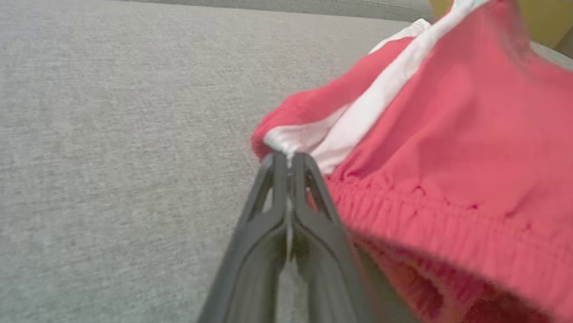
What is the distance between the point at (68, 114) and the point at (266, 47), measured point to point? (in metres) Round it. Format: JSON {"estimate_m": 0.13}
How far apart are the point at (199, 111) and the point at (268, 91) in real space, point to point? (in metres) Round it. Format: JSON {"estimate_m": 0.04}
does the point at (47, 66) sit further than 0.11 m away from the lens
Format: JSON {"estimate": true}
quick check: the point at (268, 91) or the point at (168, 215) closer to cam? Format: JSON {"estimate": "point at (168, 215)"}
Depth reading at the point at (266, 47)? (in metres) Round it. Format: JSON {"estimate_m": 0.24}
